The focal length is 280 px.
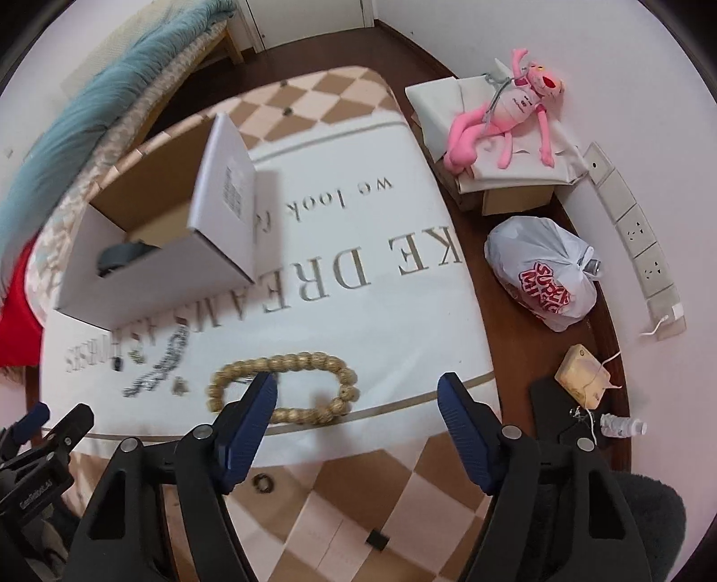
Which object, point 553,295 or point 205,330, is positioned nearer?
point 205,330

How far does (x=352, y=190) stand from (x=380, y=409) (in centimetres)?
15.2

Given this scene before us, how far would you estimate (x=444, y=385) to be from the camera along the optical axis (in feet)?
0.345

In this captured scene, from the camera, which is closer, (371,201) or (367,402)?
(367,402)

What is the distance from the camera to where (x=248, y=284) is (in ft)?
0.585

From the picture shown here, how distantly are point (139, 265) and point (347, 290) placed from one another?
129 millimetres

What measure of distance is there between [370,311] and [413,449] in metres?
0.084

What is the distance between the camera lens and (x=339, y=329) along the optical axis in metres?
0.163

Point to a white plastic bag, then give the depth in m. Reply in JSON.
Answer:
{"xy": [542, 273], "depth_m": 0.433}

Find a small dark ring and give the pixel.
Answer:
(265,484)

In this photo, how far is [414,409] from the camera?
0.143 m

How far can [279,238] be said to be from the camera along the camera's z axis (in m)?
0.188

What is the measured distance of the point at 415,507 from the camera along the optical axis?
125 mm

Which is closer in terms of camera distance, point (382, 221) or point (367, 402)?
point (367, 402)

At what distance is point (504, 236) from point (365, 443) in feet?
1.886

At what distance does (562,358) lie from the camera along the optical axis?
529mm

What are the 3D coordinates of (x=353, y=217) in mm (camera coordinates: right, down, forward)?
(-2, -60, 186)

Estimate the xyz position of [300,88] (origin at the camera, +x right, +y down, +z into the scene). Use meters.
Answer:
(-0.068, -0.268, 0.260)

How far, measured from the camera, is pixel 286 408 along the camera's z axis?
0.150 m

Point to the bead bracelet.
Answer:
[309,358]

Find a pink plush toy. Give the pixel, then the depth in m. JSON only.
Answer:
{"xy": [507, 121], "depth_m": 0.486}
